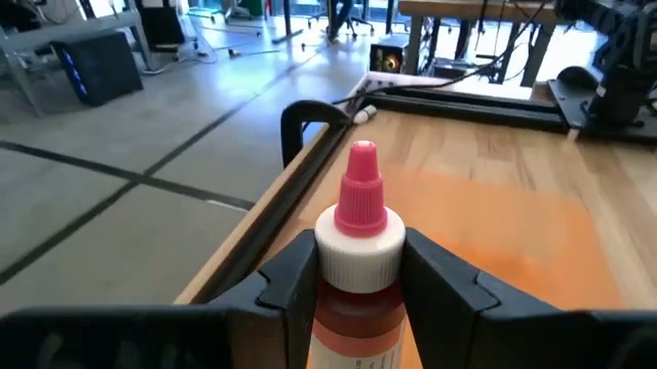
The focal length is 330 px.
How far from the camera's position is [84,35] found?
2502mm

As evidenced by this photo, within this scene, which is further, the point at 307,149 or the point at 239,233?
the point at 307,149

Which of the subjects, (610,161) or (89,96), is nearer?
(610,161)

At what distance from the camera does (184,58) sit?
346.7cm

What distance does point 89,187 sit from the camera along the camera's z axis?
5.796 ft

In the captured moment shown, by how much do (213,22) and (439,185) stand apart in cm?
516.2

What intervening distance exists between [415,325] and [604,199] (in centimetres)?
39.2

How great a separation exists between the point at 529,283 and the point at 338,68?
336.0cm

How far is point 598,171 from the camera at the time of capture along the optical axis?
0.404 metres

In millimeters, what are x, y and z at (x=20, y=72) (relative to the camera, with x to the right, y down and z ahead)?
(-2167, -808, 2299)

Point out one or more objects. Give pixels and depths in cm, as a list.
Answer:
- red food coloring bottle [358,257]: 8.9 cm
- shoulder [354,292]: 9.4 cm

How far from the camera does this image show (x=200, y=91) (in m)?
2.871

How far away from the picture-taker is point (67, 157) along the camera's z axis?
201.1 cm

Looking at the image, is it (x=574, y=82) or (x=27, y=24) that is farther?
(x=27, y=24)

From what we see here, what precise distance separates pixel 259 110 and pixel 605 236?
8.163 feet

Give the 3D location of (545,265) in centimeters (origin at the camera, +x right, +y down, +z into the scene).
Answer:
(18.9, 6.9, 29.0)

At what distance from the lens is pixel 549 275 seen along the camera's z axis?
283 mm

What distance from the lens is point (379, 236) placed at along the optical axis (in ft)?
0.307
